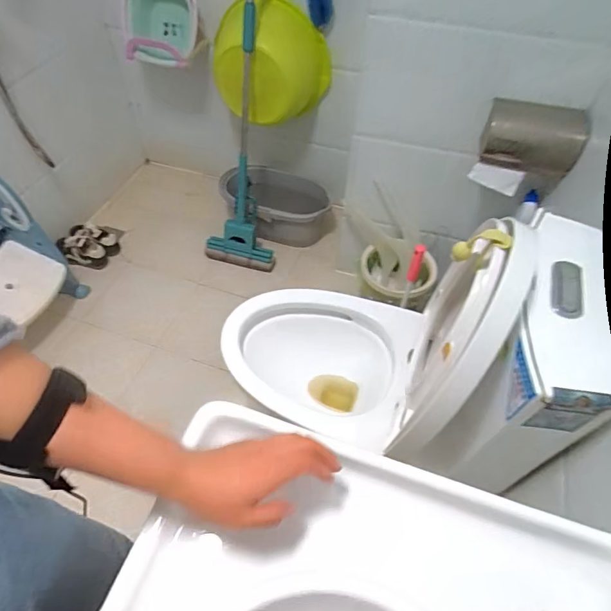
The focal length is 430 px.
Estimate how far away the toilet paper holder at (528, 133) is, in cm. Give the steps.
Endpoints: (483, 130), (586, 145)
True size ≈ 26.1 cm
Size in pixels = sqrt((586 - 483)^2 + (145 - 130)^2) = 104 px
Distance = focal length * true size / size in pixels = 430 * 26.1 / 104 = 107.9 cm
